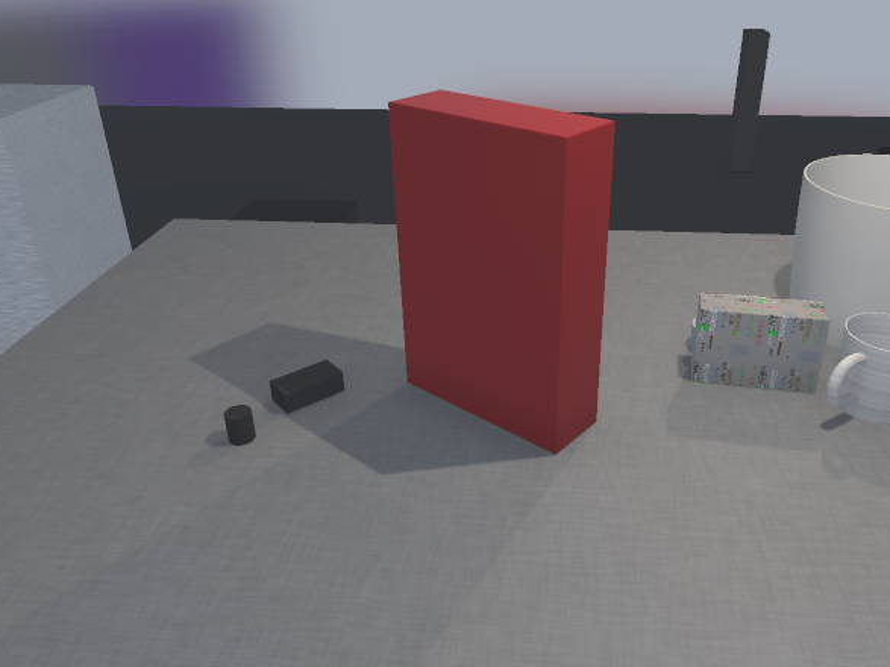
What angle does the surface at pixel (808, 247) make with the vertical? 3 deg.
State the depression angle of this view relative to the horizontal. 29 deg.
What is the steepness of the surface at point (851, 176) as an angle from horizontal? 89 deg.
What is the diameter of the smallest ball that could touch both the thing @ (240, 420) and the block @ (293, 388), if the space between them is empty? 3.3 centimetres.
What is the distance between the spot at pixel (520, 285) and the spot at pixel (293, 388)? 23.3 centimetres.
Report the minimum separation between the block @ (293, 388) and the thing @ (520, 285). 5.7 centimetres.
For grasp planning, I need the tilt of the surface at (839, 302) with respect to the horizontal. 86 deg.
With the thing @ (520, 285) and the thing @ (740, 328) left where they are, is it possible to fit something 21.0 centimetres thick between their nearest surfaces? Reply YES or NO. NO.
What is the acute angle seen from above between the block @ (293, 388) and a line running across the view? 37 deg.
